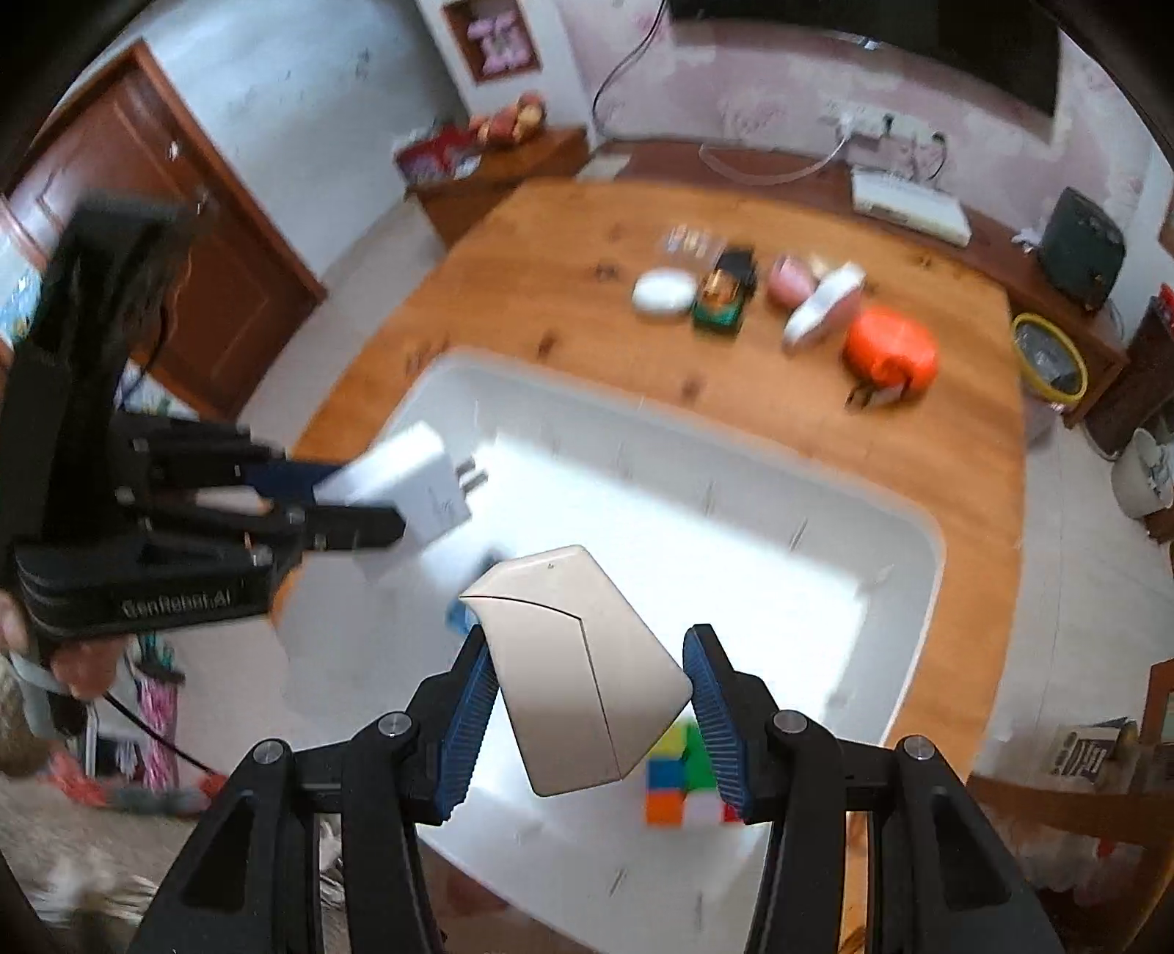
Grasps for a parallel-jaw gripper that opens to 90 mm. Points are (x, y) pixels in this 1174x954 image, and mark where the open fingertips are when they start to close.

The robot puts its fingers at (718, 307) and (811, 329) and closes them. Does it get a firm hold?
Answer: No

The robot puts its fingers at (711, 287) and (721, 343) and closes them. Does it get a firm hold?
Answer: Yes

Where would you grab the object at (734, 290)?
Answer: [[681, 294], [758, 336]]

